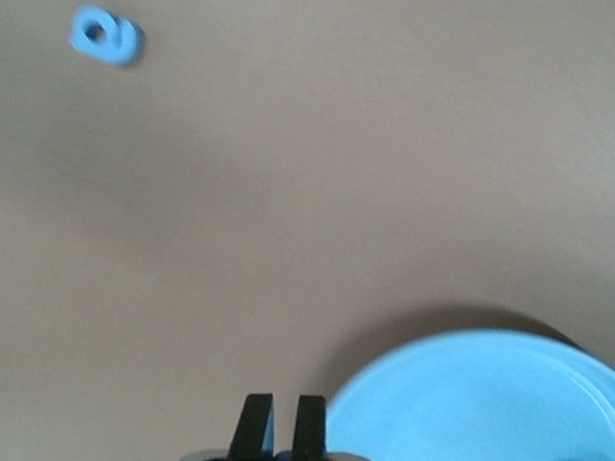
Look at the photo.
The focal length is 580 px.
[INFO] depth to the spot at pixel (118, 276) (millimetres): 341
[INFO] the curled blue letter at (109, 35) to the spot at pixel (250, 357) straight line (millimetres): 192
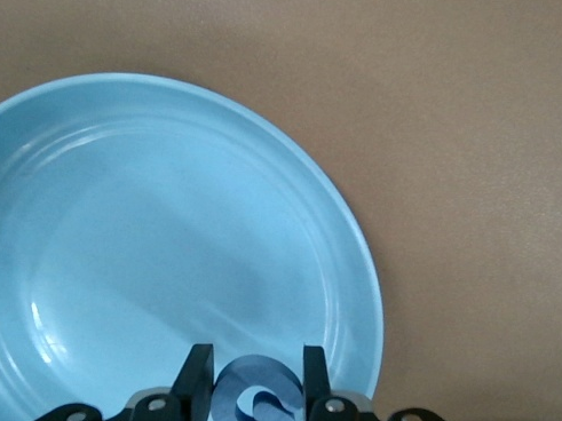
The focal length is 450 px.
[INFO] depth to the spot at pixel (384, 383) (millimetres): 198
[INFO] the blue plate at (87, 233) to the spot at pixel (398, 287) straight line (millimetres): 137
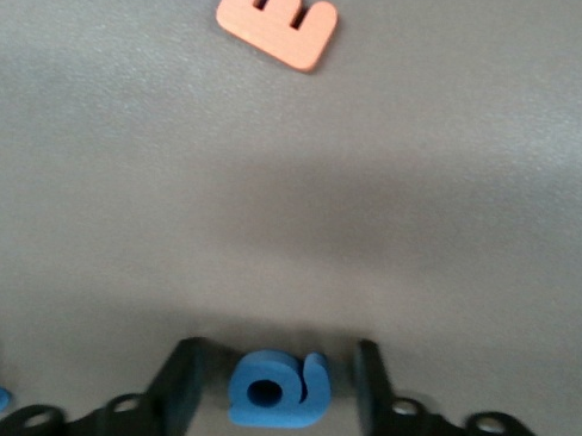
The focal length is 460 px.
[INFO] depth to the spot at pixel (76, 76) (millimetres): 143
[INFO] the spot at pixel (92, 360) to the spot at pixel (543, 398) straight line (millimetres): 155
